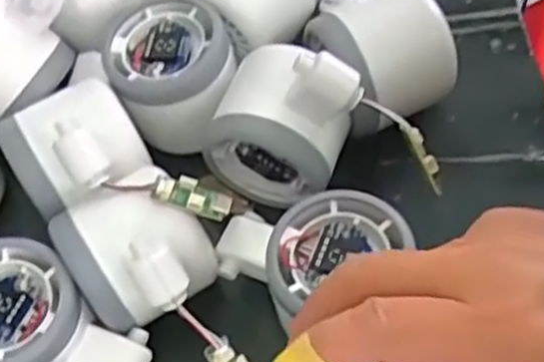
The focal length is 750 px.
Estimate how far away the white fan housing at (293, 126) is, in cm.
33.1
